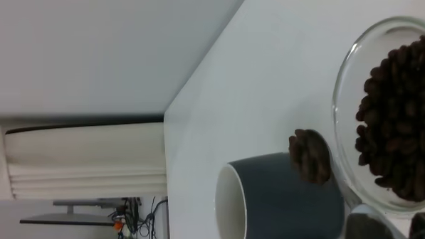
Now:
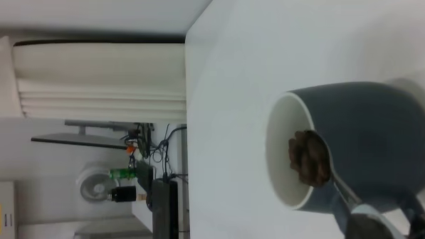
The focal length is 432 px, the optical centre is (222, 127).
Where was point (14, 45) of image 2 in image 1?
[6, 133]
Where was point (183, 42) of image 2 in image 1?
[162, 121]
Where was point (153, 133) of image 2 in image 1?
[140, 207]
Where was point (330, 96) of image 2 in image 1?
[257, 165]
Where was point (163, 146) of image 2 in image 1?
[149, 220]
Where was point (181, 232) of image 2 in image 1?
out of view
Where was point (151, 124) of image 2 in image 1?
[138, 199]
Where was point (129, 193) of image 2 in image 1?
out of view
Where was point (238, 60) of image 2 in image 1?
[205, 136]
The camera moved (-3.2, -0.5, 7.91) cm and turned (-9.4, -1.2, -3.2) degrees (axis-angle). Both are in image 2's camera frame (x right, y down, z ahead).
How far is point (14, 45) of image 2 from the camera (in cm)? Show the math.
Match in image 1: (6, 133)
Lens distortion: small
With the camera's turn undone = (6, 133) rotated by (9.4, 1.2, 3.2) degrees = (16, 50)
Disparity in y = 50 - 45 = 5 px, too small to triangulate
Depth by eye ~ 84.5 cm
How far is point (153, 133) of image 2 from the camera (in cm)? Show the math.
Match in image 1: (140, 207)
Lens distortion: small
With the camera's turn undone = (140, 207) rotated by (9.4, 1.2, 3.2) degrees = (148, 131)
Disparity in x = 148 - 153 = -5 px, too small to triangulate
Depth by eye ~ 173.2 cm
